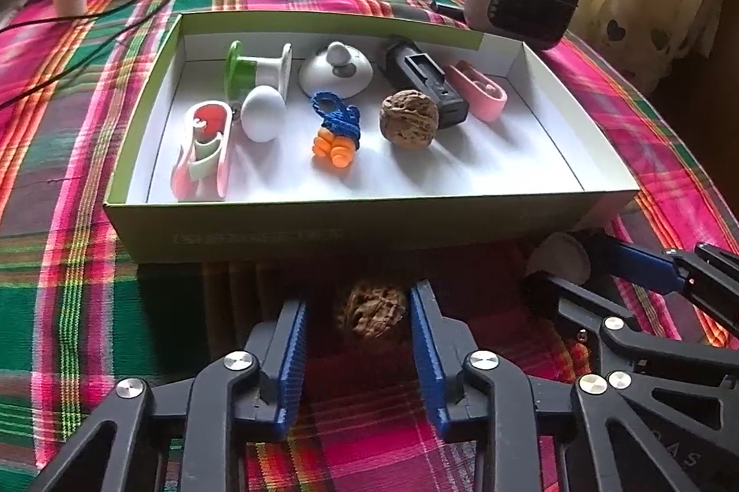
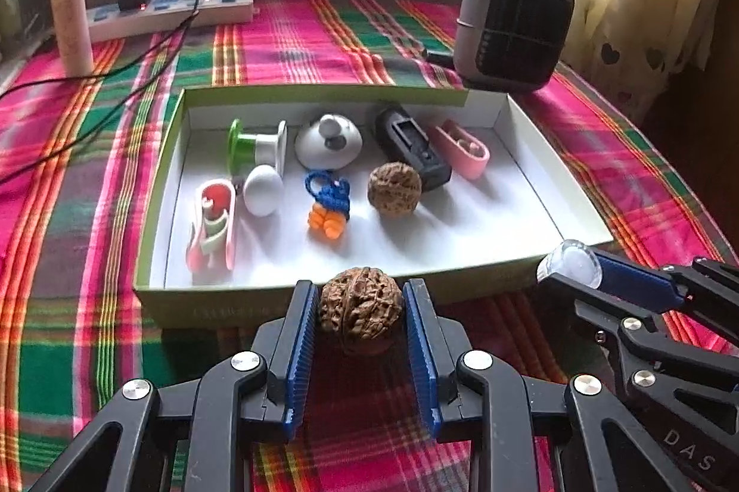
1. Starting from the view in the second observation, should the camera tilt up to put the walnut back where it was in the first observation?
No.
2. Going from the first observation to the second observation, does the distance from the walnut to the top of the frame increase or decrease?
Increase.
